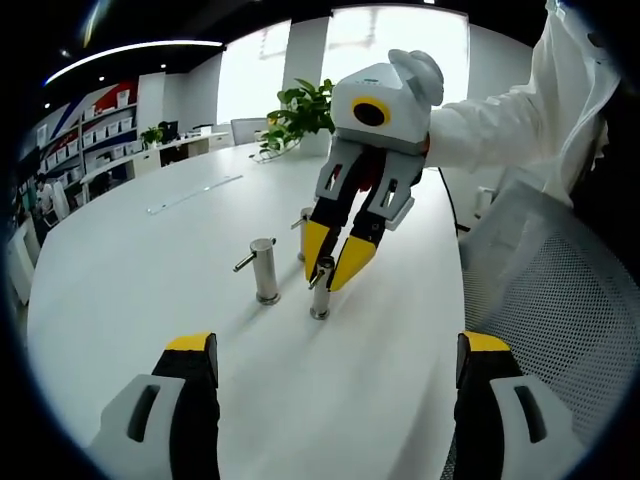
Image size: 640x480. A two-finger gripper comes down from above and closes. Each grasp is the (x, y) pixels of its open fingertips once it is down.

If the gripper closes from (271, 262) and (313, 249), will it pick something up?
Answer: No

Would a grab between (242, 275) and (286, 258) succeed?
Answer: Yes

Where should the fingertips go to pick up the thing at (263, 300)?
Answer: [[231, 305], [280, 251]]

